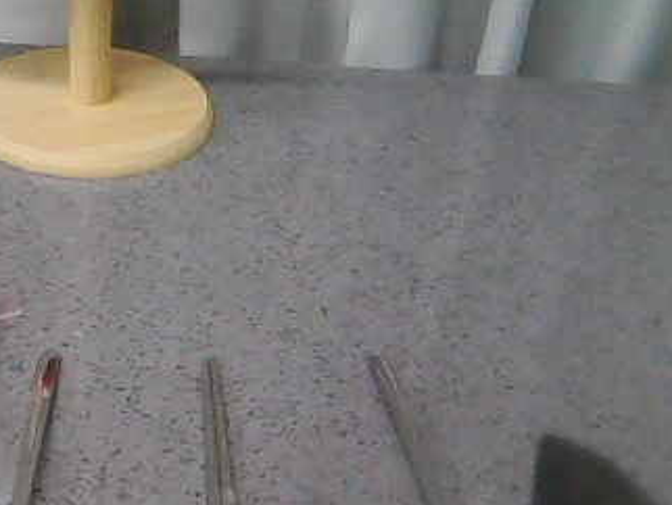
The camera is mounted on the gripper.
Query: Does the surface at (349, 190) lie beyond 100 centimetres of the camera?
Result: no
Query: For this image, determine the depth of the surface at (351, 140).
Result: 62.4 centimetres from the camera.
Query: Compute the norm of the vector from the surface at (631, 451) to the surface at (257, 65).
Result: I get 37.3 centimetres.
